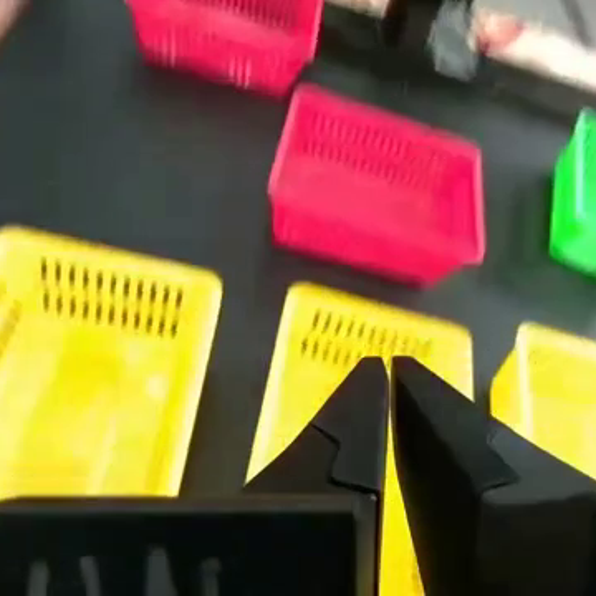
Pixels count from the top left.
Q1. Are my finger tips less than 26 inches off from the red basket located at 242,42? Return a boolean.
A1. True

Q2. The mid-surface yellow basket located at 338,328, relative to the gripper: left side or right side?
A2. Left.

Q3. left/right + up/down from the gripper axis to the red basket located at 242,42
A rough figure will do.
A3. Left: 10 centimetres; up: 10 centimetres.

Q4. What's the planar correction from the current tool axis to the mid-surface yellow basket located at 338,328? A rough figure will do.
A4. Left: 2 centimetres; down: 8 centimetres.

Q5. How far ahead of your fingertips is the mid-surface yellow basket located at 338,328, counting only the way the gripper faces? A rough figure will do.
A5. 20 centimetres.

